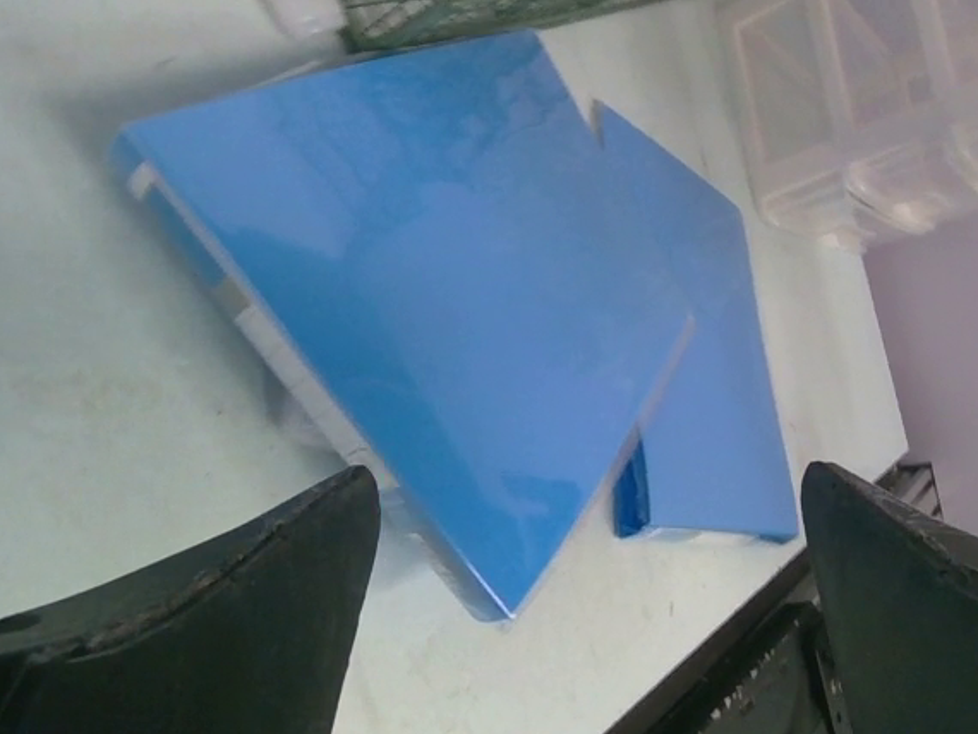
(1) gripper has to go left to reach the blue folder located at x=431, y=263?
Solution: yes
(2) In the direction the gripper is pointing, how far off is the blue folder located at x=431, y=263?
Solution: Only counting the approach direction, the blue folder located at x=431, y=263 is forward of the fingertip plane by 10.2 cm.
